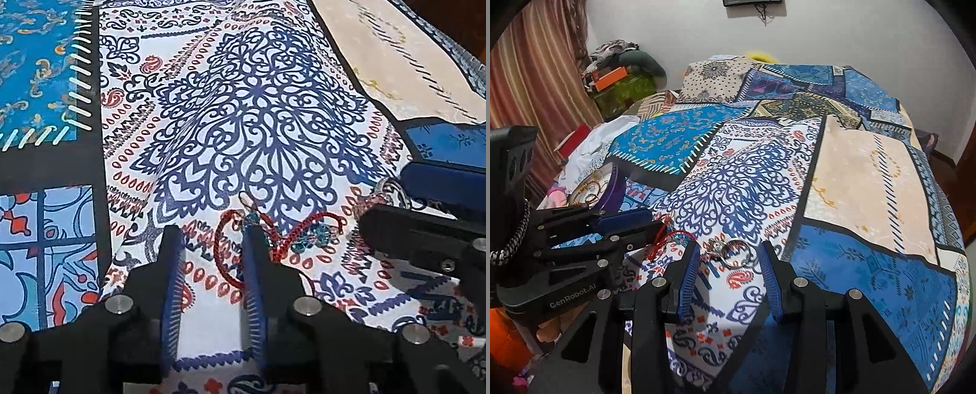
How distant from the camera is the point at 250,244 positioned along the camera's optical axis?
0.111 metres

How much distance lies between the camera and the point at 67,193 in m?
0.157

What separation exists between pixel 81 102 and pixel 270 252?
14.8cm

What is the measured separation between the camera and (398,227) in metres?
0.118

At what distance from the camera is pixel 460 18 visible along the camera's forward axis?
142.8 cm

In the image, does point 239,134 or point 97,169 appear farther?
point 97,169

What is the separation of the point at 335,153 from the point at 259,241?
0.064 meters

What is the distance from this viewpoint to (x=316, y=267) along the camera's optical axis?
0.408 ft

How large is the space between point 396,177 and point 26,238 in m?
0.172

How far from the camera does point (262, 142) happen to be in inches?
5.73

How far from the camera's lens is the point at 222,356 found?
3.94 inches

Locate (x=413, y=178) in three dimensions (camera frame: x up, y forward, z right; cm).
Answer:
(0.6, 15.0, 7.8)

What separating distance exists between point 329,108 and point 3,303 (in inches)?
6.88

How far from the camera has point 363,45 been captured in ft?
0.810

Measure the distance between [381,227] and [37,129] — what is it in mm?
176

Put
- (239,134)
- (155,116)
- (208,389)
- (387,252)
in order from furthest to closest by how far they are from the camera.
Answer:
1. (155,116)
2. (239,134)
3. (387,252)
4. (208,389)

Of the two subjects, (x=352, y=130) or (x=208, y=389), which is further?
(x=352, y=130)

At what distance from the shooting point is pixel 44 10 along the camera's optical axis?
0.230 m

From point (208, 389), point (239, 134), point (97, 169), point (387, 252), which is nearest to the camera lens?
point (208, 389)

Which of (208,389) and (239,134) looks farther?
(239,134)

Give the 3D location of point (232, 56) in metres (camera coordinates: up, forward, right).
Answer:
(0.077, 0.185, -0.005)

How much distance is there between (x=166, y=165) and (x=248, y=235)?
0.051 metres

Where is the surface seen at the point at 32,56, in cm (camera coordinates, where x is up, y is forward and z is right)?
(8.8, 18.8, -13.6)
